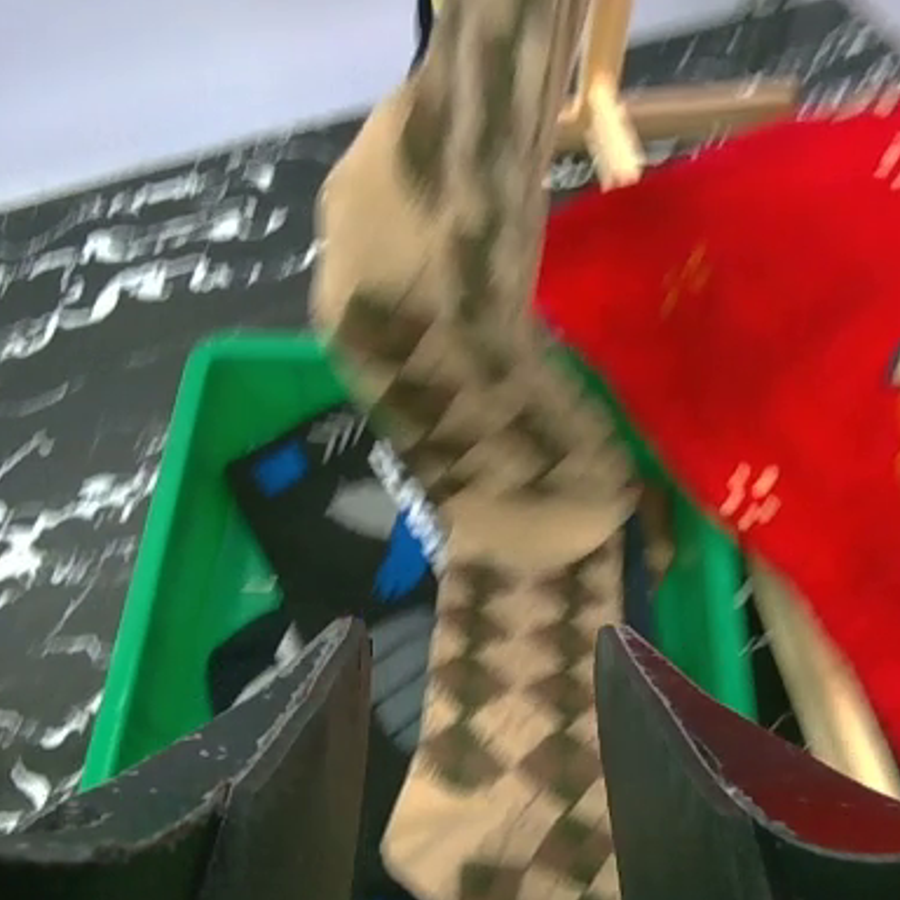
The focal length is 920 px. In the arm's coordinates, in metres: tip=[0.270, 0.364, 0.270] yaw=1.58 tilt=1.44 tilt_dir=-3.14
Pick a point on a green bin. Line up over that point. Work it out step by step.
Green bin: at (202, 580)
Where the gripper would land: (472, 886)
Error right in the image ≈ -0.122 m
Error up in the image ≈ 0.141 m
Image right, in the arm's axes = (cos(yaw), sin(yaw)) = (cos(1.58), sin(1.58)) = (-0.009, 1.000)
Image up, in the arm's axes = (-sin(yaw), cos(yaw)) = (-1.000, -0.009)
Move = error right × image right + error up × image up = -0.122 × (-0.009, 1.000) + 0.141 × (-1.000, -0.009) = (-0.140, -0.123) m
Target = tip + move = (0.270, 0.364) + (-0.140, -0.123) = (0.130, 0.241) m
Length of the move = √((-0.140)² + (-0.123)²) = 0.186 m
Lined up already (within 0.02 m)? 0.186 ≥ 0.02, so no
